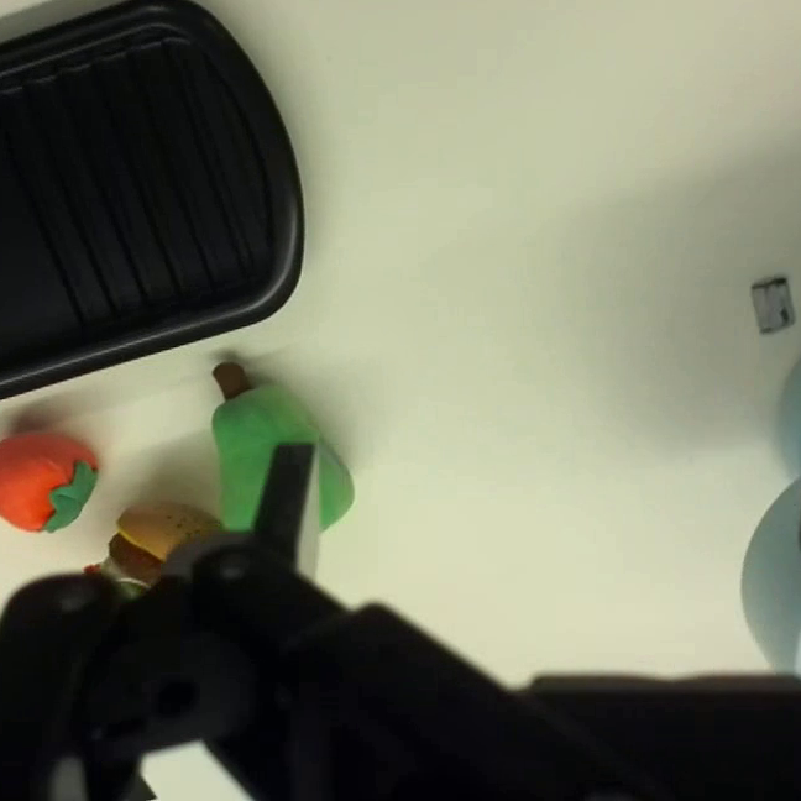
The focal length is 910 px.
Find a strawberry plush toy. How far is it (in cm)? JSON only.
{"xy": [32, 480], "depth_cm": 43.9}
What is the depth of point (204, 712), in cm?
11.6
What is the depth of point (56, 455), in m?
0.447
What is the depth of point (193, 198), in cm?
44.4
